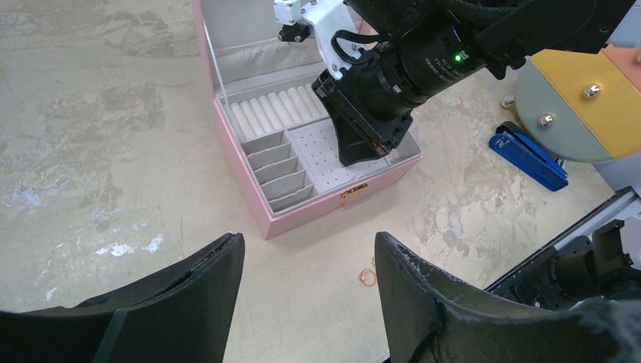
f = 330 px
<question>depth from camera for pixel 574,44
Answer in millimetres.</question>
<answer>~187 millimetres</answer>
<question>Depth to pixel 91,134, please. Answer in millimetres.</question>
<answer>~418 millimetres</answer>
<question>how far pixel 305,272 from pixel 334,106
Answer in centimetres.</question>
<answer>~21.7 centimetres</answer>
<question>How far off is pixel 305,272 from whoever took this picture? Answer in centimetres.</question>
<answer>~41.5 centimetres</answer>
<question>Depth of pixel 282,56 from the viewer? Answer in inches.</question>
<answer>~16.5 inches</answer>
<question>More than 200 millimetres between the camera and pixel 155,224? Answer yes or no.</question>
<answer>yes</answer>
